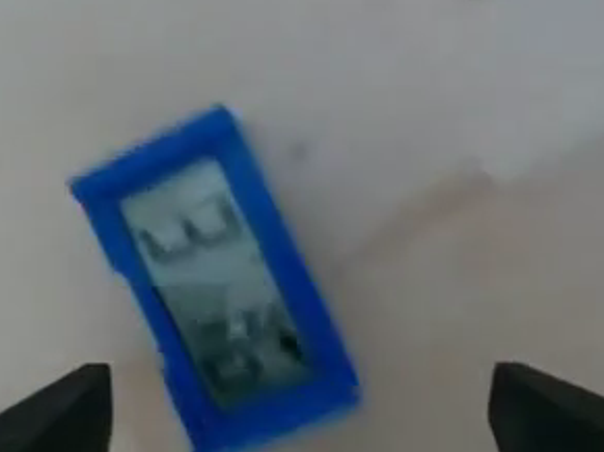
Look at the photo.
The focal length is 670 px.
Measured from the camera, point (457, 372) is 0.137 m away.
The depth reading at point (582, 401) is 0.092 m.
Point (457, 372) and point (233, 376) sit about 0.045 m from each other.
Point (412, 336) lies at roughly 0.138 m from the camera.
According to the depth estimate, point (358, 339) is 0.138 m from the camera.
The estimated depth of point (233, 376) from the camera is 0.127 m.
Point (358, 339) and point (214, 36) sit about 0.069 m from each other.
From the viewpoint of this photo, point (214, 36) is 0.139 m away.
